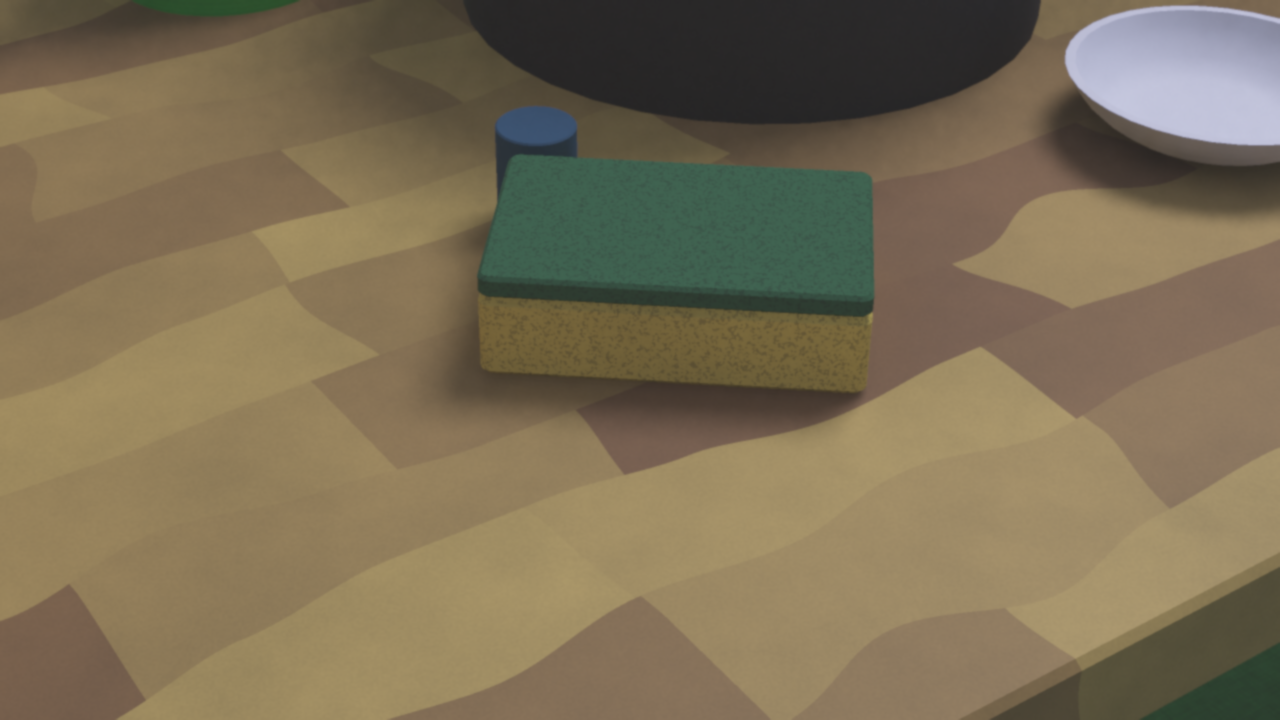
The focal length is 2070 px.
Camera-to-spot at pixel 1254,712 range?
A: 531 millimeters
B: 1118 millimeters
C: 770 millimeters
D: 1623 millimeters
D: 1623 millimeters
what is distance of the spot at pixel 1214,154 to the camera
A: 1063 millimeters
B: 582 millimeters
B: 582 millimeters
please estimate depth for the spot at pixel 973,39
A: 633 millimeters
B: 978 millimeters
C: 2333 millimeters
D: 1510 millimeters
A: 633 millimeters
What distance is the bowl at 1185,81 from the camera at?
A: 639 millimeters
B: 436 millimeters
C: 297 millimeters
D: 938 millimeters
A: 639 millimeters
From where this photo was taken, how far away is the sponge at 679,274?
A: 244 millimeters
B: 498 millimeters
B: 498 millimeters
